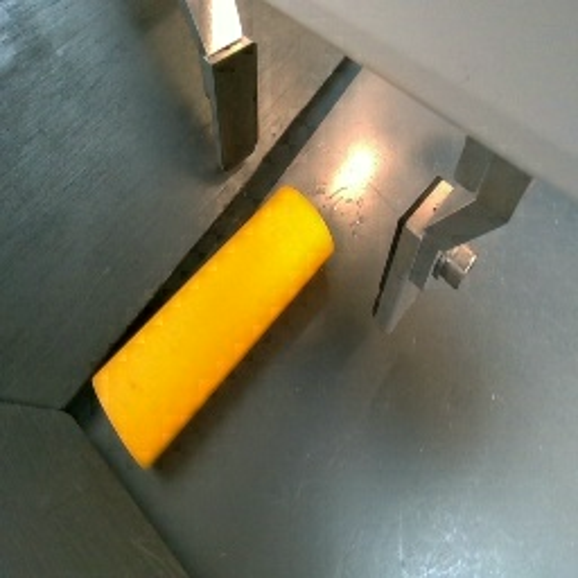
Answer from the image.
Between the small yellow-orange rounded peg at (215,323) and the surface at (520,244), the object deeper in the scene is the surface at (520,244).
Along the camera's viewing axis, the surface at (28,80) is 137mm out.
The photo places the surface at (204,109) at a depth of 172mm.
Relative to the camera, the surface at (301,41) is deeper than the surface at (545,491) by 89mm.
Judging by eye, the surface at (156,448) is 124mm from the camera.
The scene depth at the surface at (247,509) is 123mm.
